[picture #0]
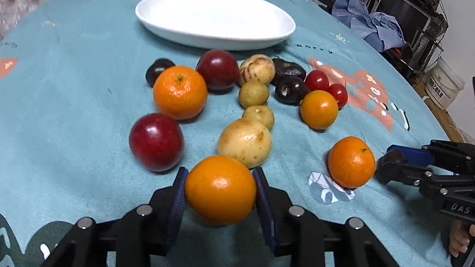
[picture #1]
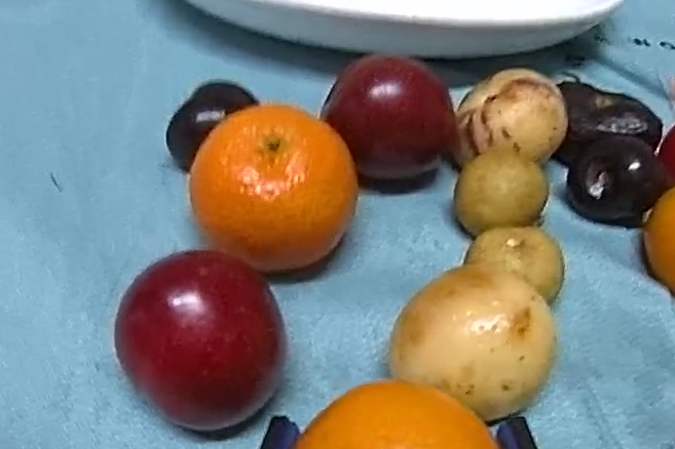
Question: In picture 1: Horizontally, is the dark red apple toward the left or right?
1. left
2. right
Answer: 1. left

